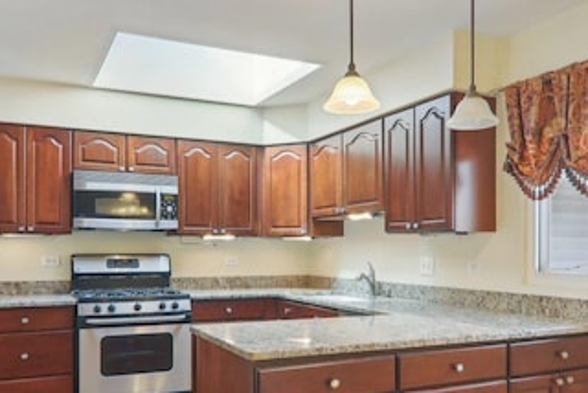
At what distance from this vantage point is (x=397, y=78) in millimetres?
3676

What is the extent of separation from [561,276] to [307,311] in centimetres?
164

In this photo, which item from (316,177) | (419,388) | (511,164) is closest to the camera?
(419,388)

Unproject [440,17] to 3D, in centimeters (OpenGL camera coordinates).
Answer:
(75, 92, -308)

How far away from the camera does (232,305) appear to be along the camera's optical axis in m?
4.31

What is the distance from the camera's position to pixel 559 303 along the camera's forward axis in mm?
2923

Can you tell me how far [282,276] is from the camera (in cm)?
512

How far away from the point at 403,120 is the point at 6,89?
109 inches

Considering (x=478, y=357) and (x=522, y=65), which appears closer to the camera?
(x=478, y=357)

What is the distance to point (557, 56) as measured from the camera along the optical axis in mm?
3038

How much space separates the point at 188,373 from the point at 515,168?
2561mm

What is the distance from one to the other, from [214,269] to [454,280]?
7.04 feet

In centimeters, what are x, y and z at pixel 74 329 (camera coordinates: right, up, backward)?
(-149, -91, -375)

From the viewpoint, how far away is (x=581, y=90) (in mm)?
2837

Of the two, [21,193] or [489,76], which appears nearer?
[489,76]

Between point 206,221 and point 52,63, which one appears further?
point 206,221

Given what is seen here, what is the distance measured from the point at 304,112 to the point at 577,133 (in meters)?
2.41

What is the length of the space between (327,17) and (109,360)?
2585 mm

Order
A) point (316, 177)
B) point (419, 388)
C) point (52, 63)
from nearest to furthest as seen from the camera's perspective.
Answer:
1. point (419, 388)
2. point (52, 63)
3. point (316, 177)

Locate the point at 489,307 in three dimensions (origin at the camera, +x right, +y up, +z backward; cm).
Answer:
(112, -64, -327)

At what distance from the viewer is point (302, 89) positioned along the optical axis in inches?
171

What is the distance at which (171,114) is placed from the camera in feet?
15.0

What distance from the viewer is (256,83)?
464 cm
